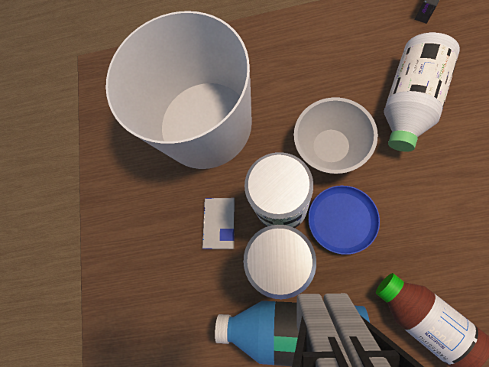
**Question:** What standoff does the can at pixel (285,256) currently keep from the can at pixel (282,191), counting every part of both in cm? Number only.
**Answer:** 0.5

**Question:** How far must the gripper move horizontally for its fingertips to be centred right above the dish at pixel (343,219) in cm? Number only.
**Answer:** 9.0

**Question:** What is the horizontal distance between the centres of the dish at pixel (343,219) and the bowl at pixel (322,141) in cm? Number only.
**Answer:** 9.8

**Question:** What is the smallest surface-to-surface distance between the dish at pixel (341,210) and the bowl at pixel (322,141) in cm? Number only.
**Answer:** 2.0

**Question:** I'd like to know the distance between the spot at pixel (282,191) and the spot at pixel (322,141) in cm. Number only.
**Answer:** 15.6

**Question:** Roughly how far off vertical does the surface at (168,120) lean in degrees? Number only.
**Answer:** 90

